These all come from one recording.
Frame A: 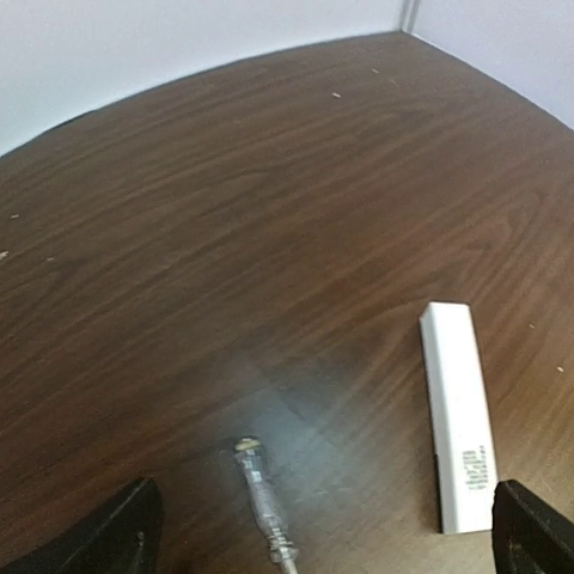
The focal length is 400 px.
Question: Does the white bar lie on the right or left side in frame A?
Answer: right

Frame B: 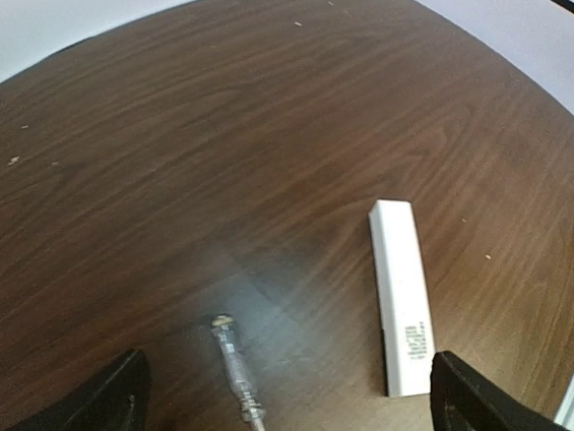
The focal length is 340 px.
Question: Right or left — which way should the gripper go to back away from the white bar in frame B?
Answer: left

